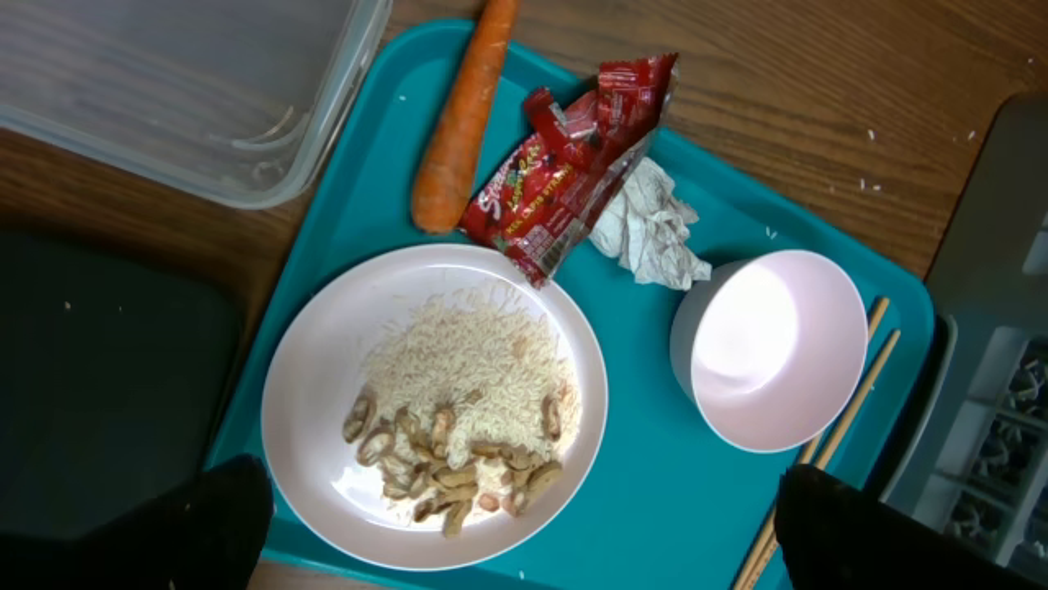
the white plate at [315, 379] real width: 186mm
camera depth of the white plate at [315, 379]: 280mm
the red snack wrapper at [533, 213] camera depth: 285mm
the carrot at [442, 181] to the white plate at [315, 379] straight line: 124mm
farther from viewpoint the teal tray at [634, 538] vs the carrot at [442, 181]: the teal tray
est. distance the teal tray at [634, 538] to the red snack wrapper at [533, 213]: 229mm
